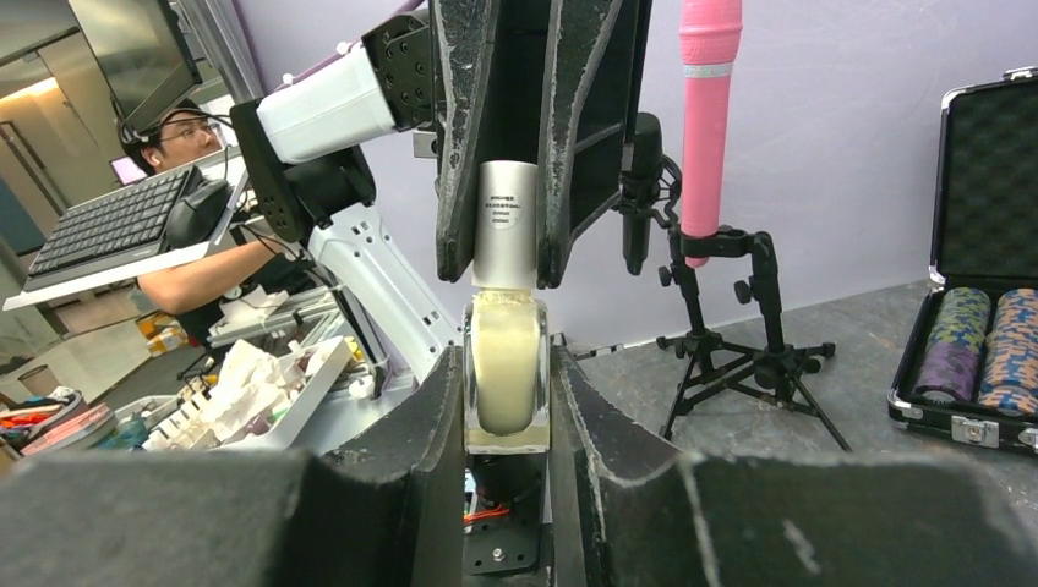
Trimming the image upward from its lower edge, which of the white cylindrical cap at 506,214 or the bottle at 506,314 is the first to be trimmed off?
The bottle

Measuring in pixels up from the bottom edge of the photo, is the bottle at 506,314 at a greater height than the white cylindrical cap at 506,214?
No

